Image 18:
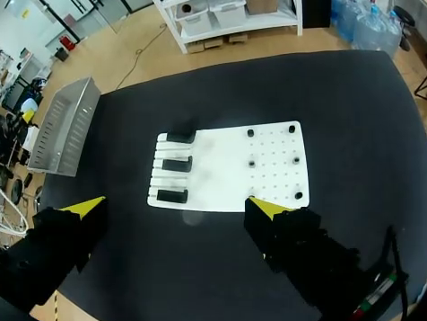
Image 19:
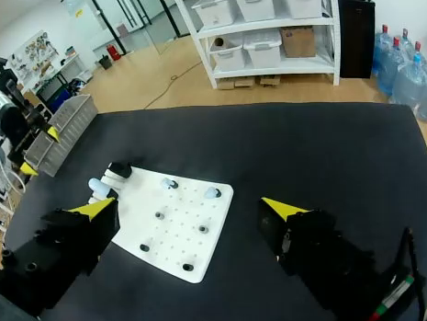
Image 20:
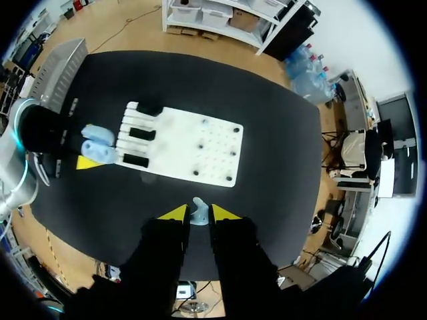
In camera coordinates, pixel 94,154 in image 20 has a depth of 0.130 m.
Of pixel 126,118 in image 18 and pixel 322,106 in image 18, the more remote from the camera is pixel 126,118 in image 18.
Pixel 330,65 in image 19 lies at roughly 1.248 m from the camera.
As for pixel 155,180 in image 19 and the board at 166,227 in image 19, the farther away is pixel 155,180 in image 19.
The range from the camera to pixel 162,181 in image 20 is 0.310 m.
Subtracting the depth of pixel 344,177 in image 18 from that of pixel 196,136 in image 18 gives 0.095 m.
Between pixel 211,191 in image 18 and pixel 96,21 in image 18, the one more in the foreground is pixel 211,191 in image 18.
